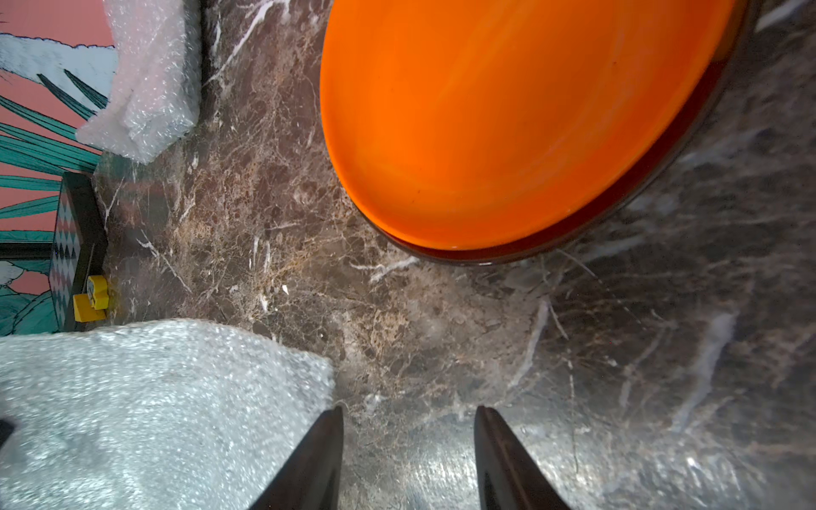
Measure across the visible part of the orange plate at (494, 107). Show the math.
True size ≈ 13.7 cm
Edges: (323, 124), (667, 124)
Size in the image = 667 - 323 = 344 px
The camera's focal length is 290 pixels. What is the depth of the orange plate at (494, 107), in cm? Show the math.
Distance = focal length × true size / size in the image = 290 × 13.7 / 344 = 11.5 cm
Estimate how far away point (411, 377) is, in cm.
15.9
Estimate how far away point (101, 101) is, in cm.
41.0
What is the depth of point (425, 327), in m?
0.153
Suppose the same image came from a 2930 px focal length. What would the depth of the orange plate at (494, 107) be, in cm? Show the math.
Distance = focal length × true size / size in the image = 2930 × 13.7 / 344 = 116.7 cm
